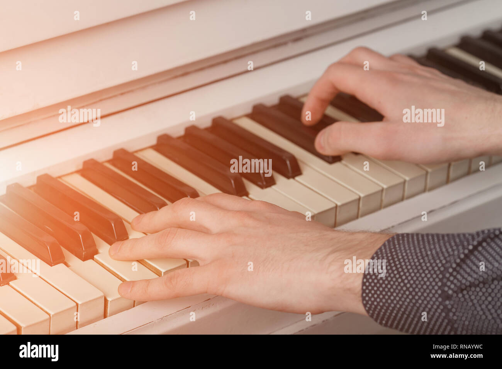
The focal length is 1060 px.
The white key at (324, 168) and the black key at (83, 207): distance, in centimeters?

roughly 21.0 cm

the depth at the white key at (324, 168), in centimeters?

roughly 89.1 cm

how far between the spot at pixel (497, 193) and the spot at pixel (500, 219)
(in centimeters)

roughly 3.5 cm

